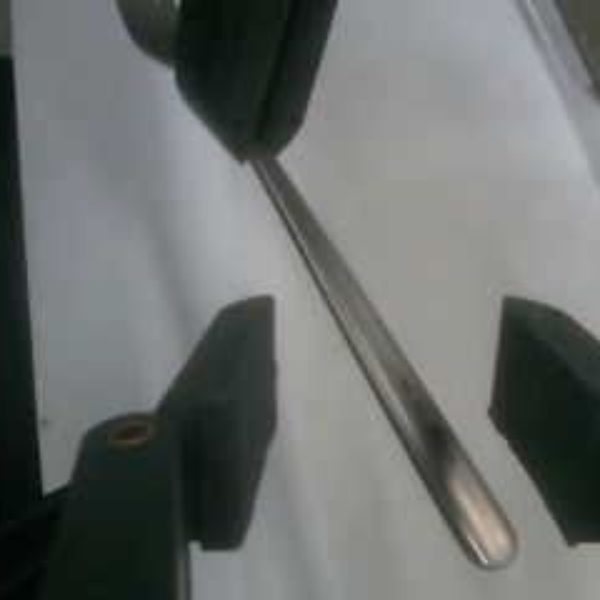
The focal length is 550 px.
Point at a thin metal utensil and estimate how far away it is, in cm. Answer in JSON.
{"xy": [471, 511], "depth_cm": 10.0}
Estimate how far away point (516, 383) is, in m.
0.091
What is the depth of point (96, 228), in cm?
17.7
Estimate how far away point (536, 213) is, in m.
0.235
